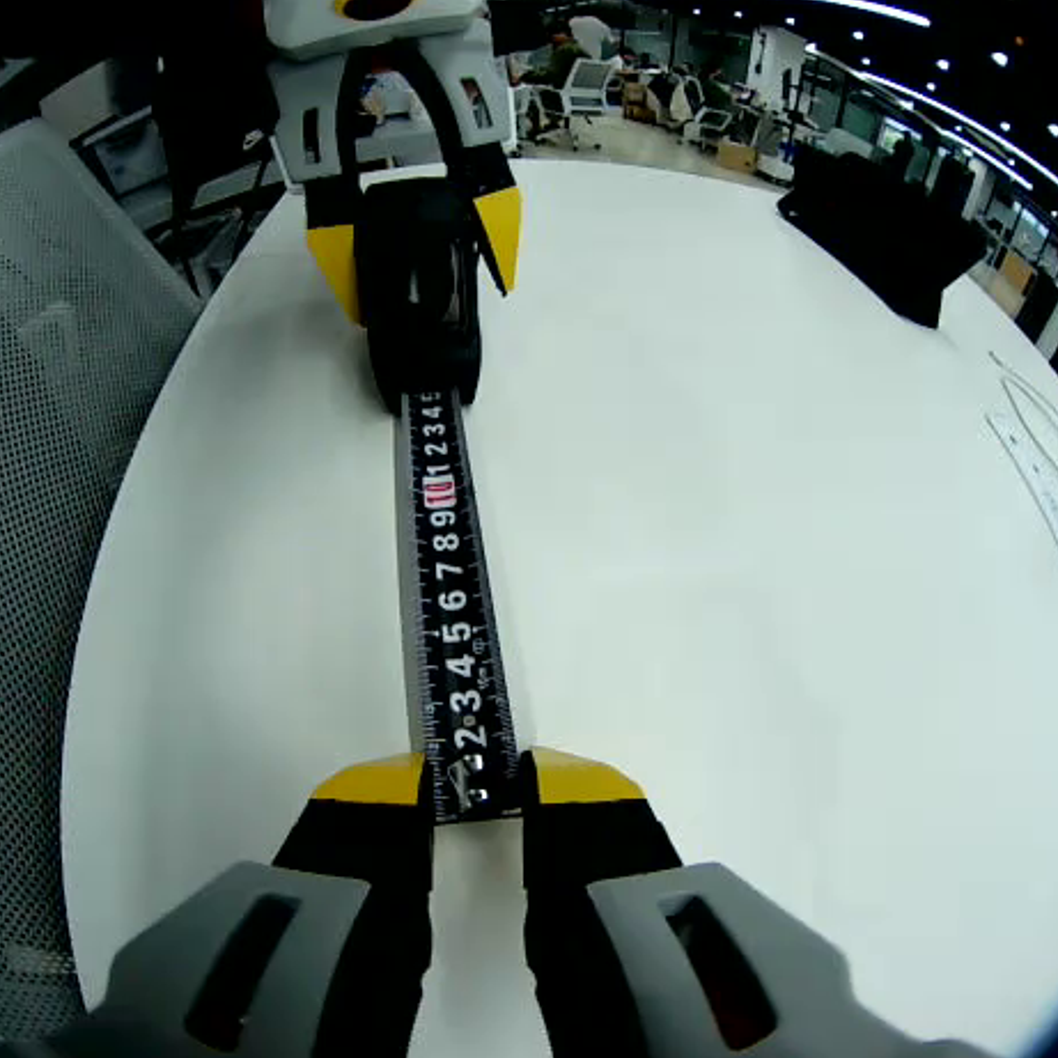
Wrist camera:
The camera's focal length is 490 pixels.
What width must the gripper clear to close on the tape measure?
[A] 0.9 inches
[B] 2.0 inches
A
